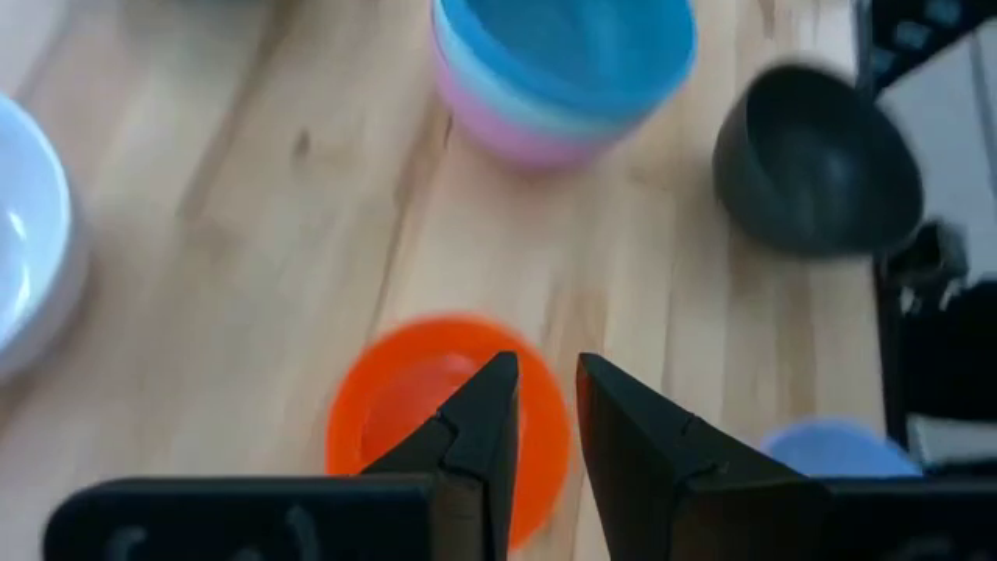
> Nudging the white bowl located at (42,243) so it sits further from the image's vertical centre line means moving it which way, right or left?
left
> The white bowl located at (42,243) never gets reached by a sideways scan starting at the image centre if the scan goes which way, left or right?
right
